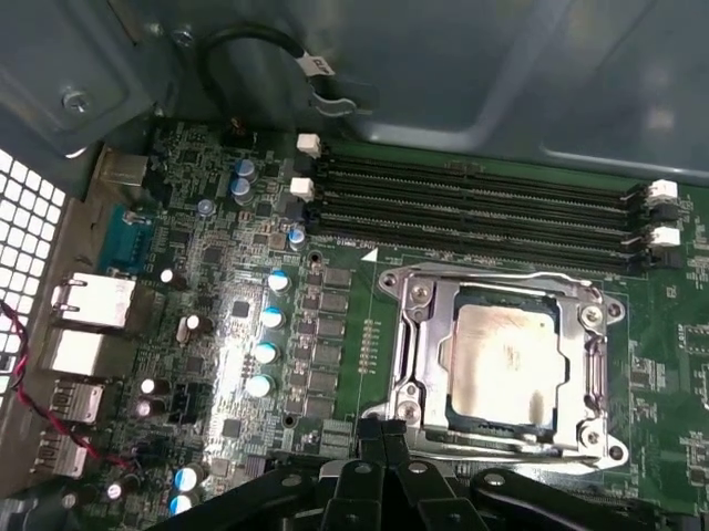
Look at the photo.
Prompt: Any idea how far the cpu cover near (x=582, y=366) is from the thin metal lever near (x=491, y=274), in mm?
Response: 49 mm

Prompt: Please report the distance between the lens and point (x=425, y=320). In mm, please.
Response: 176 mm

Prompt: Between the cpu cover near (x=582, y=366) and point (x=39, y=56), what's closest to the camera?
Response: point (x=39, y=56)

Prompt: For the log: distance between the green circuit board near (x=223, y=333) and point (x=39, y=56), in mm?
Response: 107 mm

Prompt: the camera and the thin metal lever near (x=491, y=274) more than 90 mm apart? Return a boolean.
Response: true

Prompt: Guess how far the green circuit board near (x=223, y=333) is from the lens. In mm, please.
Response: 176 mm

